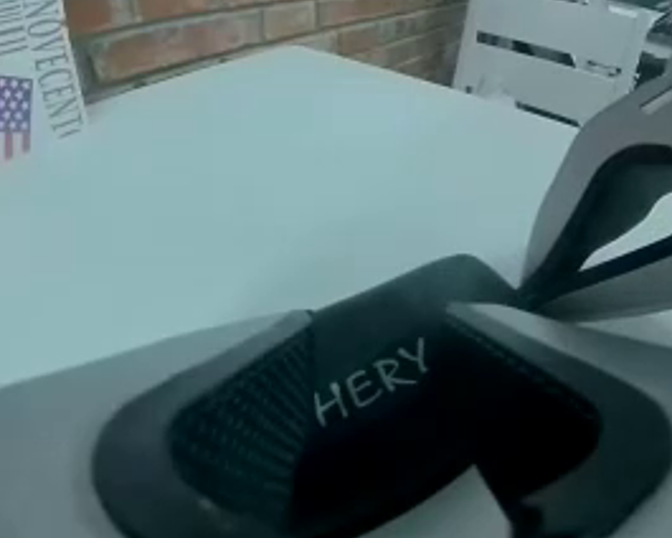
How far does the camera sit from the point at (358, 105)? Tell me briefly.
Depth: 0.370 meters.
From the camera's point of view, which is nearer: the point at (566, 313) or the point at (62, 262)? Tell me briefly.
The point at (566, 313), I think.
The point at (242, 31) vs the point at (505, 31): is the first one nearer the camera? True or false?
true
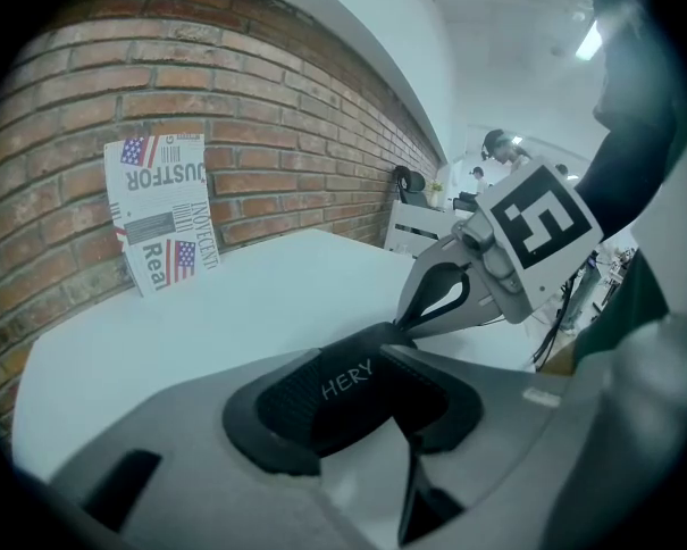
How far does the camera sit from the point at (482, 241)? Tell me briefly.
Depth: 0.107 meters.
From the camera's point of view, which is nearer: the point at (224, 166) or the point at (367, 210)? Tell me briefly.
The point at (224, 166), I think.
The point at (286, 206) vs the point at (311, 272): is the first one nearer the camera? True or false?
false
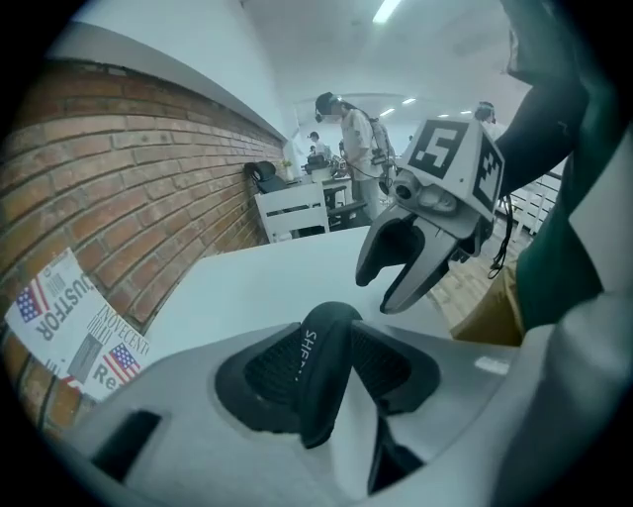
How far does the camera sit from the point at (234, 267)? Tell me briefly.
Depth: 0.377 meters.
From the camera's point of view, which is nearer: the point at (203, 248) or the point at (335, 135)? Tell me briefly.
The point at (203, 248), I think.
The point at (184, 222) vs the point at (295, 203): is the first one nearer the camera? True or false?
true
